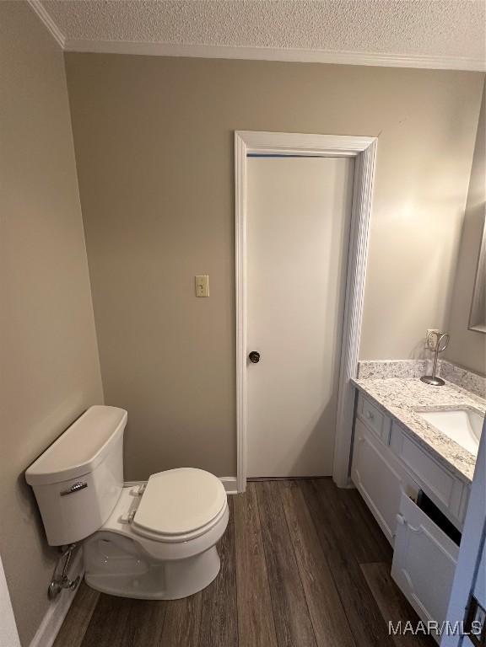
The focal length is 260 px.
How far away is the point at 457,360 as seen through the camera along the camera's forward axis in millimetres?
1529

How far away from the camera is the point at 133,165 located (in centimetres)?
130

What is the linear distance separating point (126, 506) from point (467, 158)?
2.47 m

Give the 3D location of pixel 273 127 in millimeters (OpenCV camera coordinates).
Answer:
(154, -978, 1311)

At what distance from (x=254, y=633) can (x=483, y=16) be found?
8.75 ft

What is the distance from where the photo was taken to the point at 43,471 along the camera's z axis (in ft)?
3.07

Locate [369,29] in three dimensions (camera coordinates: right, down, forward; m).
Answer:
(0.54, -1.27, 1.13)

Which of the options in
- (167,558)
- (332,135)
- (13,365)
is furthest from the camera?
(332,135)

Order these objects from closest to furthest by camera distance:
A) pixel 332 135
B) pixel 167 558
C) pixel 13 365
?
pixel 13 365
pixel 167 558
pixel 332 135

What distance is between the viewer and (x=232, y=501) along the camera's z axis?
5.43 feet

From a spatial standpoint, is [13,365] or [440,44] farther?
[440,44]

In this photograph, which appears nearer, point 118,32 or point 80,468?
point 80,468

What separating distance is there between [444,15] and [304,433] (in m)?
2.13

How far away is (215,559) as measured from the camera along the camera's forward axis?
1262 mm

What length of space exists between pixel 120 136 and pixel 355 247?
1.32 m

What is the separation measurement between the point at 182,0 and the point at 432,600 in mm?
2476

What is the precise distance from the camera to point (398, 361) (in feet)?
5.25

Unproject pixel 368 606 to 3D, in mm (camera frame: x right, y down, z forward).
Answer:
(543, 1230, 1139)

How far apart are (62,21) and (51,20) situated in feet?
0.13

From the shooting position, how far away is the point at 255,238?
1476 mm

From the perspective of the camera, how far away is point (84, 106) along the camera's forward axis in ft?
4.05

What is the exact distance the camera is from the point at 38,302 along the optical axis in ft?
3.32

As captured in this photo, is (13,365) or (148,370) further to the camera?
(148,370)
